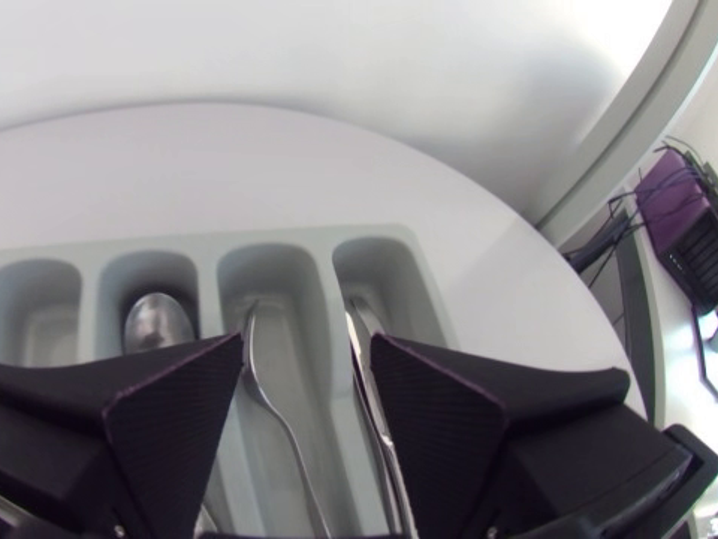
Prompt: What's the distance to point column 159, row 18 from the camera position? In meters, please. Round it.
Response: It's 0.23 m away.

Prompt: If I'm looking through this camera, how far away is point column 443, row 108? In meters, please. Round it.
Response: Approximately 0.48 m.

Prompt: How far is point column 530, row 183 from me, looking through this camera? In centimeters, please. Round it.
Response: Depth: 76 cm.

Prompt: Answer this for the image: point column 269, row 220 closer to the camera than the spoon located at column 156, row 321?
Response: no

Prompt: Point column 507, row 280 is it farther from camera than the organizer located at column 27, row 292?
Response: yes

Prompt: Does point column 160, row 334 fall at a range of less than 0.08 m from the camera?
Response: no

